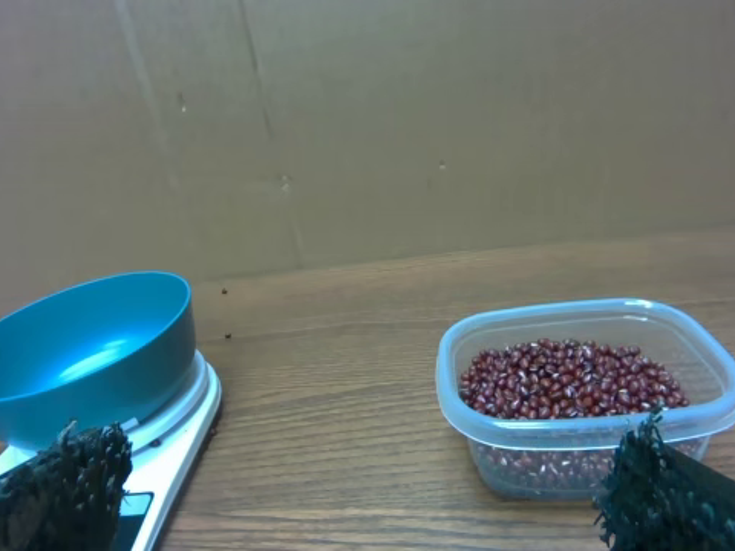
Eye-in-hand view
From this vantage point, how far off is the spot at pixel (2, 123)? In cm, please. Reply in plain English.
The distance from the camera to the spot at pixel (2, 123) comes out to 60.8 cm.
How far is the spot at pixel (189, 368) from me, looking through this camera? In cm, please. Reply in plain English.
The spot at pixel (189, 368) lies at roughly 37.5 cm from the camera.
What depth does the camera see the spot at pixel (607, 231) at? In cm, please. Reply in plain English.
The depth of the spot at pixel (607, 231) is 59.6 cm.
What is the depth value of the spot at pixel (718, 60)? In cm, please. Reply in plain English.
The distance from the camera to the spot at pixel (718, 60) comes out to 50.7 cm.
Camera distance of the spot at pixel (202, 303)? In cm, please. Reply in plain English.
By my estimate, the spot at pixel (202, 303) is 60.5 cm from the camera.
